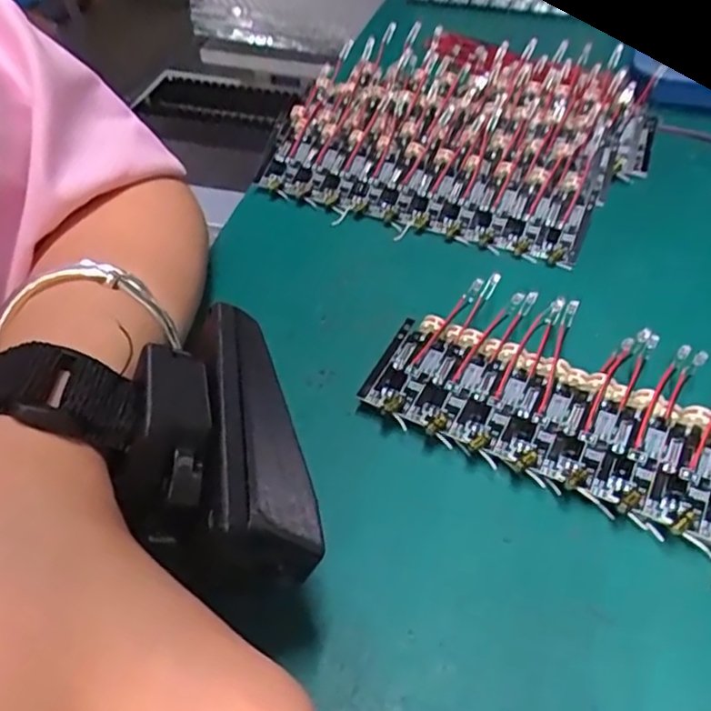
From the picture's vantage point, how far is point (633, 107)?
0.35 m

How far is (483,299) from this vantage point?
0.26 m

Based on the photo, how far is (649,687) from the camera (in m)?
0.17

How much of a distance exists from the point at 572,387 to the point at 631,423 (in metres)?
0.02

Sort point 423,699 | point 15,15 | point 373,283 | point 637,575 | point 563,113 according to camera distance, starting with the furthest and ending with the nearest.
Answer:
point 563,113 → point 373,283 → point 15,15 → point 637,575 → point 423,699

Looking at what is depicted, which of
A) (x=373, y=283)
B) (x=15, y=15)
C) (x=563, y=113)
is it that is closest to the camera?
(x=15, y=15)

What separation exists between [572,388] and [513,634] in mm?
86

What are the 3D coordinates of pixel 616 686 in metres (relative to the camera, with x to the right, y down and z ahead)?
(0.069, 0.087, 0.173)

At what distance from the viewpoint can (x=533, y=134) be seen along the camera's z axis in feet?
1.10

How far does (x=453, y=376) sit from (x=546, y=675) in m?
0.10

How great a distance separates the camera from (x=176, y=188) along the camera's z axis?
27.0 cm

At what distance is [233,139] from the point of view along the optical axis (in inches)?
40.75

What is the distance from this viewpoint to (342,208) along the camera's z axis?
323mm

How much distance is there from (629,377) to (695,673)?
0.10 m

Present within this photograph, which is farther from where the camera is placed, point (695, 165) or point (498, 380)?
point (695, 165)

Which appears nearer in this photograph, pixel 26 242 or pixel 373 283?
pixel 26 242

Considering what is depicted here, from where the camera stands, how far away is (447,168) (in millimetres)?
325

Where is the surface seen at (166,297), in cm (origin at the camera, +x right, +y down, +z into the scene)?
(-6.3, -1.9, 21.8)

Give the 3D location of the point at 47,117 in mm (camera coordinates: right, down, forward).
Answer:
(-106, -82, 226)

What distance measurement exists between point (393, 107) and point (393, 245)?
0.329ft

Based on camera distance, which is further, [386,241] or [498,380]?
[386,241]

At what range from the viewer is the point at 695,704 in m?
0.17

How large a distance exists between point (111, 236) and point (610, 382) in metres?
0.18
